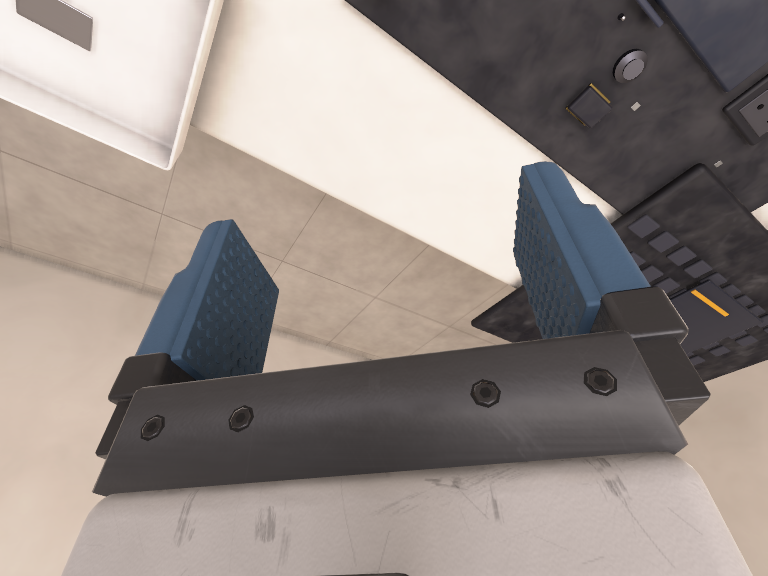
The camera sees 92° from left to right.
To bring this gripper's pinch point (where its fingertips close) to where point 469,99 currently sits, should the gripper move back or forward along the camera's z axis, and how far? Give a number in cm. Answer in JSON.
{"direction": "forward", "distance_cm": 31.0}

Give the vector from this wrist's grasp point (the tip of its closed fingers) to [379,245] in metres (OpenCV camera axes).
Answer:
(-0.019, -0.168, 1.503)

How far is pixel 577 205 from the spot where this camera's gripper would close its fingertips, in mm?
61

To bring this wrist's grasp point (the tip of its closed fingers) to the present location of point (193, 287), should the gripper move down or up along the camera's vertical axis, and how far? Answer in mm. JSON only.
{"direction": "down", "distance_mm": 18}

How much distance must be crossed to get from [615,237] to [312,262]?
166.7 centimetres

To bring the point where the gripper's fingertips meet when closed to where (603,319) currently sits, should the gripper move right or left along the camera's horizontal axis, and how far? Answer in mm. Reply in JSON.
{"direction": "right", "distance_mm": 45}

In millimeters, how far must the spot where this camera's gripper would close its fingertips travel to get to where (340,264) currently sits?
1604

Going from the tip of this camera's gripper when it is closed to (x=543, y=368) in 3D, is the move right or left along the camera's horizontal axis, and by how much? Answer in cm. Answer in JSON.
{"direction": "right", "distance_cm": 2.7}

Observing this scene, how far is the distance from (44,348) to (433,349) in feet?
6.101

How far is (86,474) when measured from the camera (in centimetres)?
134.6

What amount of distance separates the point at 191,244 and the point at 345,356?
3.586 ft

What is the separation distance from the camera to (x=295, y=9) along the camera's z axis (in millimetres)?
369

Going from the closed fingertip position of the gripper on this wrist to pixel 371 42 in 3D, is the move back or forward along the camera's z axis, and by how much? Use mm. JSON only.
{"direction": "forward", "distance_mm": 263}

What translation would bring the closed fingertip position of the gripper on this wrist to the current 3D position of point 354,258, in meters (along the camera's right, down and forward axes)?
(-0.133, -0.116, 1.561)

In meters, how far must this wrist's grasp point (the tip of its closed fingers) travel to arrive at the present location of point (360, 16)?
0.354

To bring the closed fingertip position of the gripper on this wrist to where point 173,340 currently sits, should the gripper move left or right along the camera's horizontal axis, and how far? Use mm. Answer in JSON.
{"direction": "left", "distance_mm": 51}

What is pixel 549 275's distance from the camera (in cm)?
9.8

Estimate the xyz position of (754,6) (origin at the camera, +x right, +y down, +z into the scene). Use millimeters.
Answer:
(358, -272, 361)

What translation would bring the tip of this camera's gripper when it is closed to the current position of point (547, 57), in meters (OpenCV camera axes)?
(0.175, -0.228, 0.268)

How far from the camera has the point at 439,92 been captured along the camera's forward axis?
433 mm
